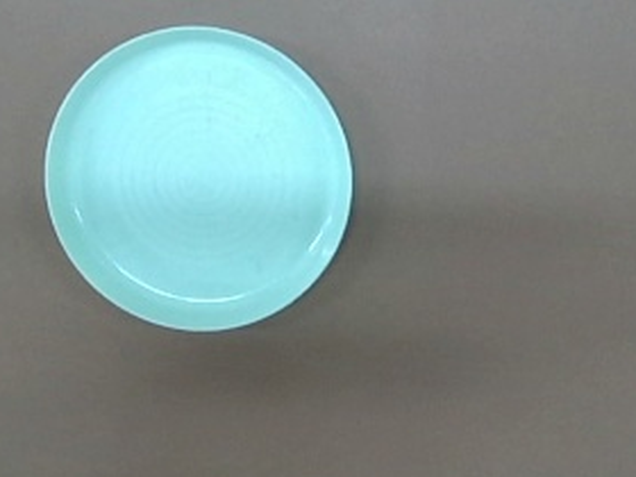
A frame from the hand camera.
1. please estimate depth for point x=430, y=201
[centimeters] Digits only.
54.4
2. Please compute the straight-line distance between point x=107, y=221 and point x=355, y=57. [centimeters] Digits only.
18.2
3. Compute the depth of point x=107, y=221 in camera coordinates. [centimeters] Digits only.
54.6
4. Estimate how far from the lens point x=287, y=32 is. [centimeters] Digits only.
51.9
5. what is distance of point x=57, y=76 to the camera
[centimeters] Digits only.
52.7
6. From point x=471, y=21, how far is point x=287, y=32? [centimeters] Digits only.
10.8
7. depth of point x=471, y=21
[centimeters] Digits only.
51.6
